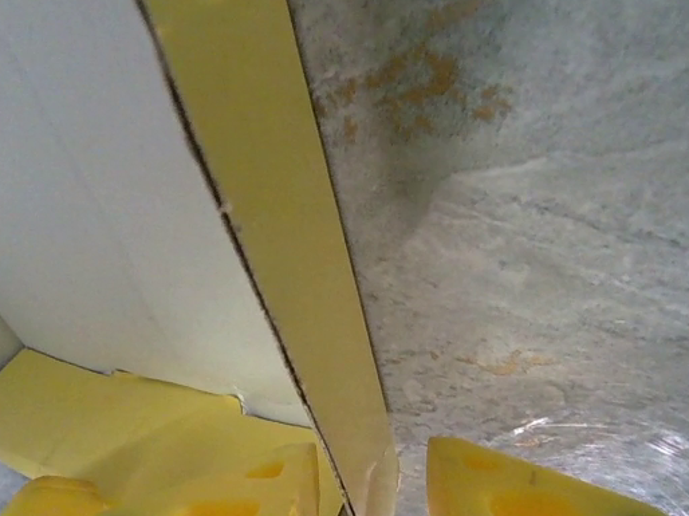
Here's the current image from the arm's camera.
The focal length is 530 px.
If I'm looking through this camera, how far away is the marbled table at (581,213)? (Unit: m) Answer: ~0.063 m.
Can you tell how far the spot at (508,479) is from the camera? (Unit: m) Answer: ~0.073 m.
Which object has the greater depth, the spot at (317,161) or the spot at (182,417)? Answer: The spot at (182,417).
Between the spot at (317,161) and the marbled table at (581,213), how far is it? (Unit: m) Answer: ~0.035 m.
